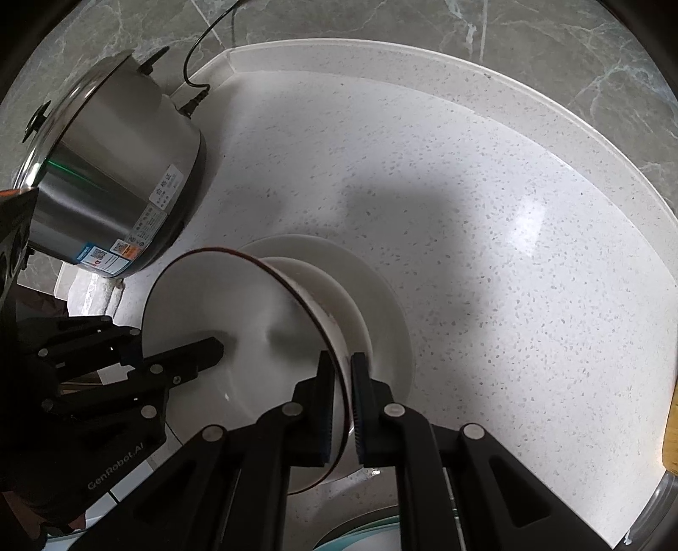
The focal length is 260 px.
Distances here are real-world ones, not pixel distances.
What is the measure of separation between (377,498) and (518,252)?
23.1cm

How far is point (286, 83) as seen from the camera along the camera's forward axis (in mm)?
295

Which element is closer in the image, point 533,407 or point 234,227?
point 533,407

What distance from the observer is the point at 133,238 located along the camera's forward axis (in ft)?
0.668

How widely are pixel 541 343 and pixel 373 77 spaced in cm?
35.6

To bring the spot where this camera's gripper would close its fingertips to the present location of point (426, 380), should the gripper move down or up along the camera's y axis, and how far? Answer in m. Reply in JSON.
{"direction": "down", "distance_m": 0.027}

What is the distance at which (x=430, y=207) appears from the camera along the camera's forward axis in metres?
0.203

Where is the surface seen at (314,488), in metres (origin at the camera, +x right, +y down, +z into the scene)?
(-0.021, 0.161, 0.171)

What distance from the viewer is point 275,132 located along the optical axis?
0.265 m

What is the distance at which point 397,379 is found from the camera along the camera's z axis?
7.01 inches

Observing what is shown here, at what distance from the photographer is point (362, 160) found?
22.8 cm

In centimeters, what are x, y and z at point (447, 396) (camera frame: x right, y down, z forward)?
(7.8, 7.5, 16.8)

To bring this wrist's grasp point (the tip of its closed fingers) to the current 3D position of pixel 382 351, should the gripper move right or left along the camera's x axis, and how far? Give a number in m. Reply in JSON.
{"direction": "right", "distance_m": 0.030}

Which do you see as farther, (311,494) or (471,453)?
(311,494)

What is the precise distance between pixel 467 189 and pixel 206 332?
23.6 cm

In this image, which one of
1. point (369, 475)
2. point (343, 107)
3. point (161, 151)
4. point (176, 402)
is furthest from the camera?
point (343, 107)

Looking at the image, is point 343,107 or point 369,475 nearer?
point 369,475

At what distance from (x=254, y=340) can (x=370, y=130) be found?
23.3 centimetres

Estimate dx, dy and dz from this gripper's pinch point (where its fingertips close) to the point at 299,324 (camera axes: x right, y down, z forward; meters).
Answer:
(-0.026, -0.018, 0.028)

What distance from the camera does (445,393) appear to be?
6.65 inches

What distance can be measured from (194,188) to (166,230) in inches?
2.34

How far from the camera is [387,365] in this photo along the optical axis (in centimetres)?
18.2

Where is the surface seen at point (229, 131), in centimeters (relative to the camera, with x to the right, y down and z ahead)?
(-15.4, -22.6, 28.9)

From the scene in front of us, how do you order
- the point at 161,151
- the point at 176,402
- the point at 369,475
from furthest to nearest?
the point at 161,151 → the point at 369,475 → the point at 176,402

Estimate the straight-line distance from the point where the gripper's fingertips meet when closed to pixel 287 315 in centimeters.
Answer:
4.8

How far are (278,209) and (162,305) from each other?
144 mm

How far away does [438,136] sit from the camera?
218 millimetres
